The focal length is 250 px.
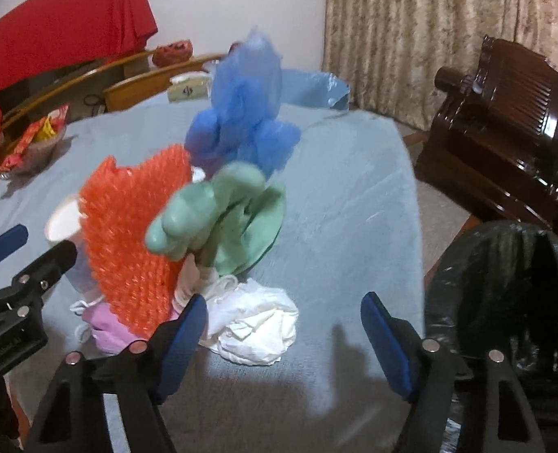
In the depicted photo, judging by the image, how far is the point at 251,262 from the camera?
19.4 cm

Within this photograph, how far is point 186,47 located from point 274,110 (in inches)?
58.22

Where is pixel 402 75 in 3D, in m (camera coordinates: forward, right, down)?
(1.619, 1.022, -1.270)

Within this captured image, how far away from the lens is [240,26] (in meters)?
1.474

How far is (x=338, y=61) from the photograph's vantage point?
2.024m

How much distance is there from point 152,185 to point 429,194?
4.129 ft

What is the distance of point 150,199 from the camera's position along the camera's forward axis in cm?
13.6

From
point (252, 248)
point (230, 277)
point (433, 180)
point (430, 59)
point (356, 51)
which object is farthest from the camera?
point (356, 51)

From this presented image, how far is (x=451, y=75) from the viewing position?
2.553 ft

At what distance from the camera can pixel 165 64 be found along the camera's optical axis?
3.683 feet

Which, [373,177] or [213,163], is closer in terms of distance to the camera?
[213,163]

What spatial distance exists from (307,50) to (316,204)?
7.966ft

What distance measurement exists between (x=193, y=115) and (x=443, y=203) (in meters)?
1.135

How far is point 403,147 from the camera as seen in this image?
0.316 metres

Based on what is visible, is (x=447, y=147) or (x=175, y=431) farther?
(x=447, y=147)

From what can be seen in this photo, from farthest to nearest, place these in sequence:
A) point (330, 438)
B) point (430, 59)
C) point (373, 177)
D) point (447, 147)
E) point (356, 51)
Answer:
point (356, 51) > point (430, 59) > point (447, 147) > point (373, 177) > point (330, 438)

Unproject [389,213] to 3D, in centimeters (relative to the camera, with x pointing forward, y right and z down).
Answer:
(20.7, 9.8, -1.2)

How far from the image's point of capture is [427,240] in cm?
87.0

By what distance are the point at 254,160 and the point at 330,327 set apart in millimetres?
120

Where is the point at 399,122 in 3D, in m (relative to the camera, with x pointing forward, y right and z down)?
(1.854, 1.041, -0.905)

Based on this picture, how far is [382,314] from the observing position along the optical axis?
92 millimetres

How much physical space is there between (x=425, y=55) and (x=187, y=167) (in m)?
2.135

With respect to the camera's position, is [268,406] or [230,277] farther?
[230,277]
